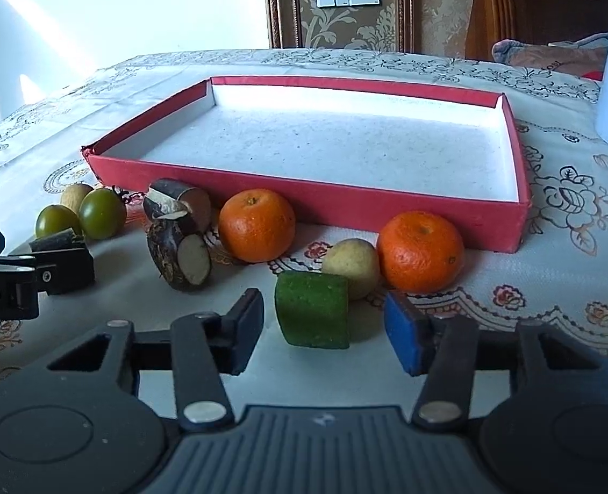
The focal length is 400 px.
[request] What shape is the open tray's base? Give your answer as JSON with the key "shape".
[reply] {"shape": "rectangle"}
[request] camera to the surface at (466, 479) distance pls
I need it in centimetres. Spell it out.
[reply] Four centimetres
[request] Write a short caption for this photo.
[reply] Gripper reaching toward produce on a table
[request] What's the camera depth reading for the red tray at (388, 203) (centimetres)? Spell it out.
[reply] Twenty-one centimetres
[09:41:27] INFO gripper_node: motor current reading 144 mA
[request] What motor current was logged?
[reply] 144 mA
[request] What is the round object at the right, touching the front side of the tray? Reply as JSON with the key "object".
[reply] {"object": "orange"}
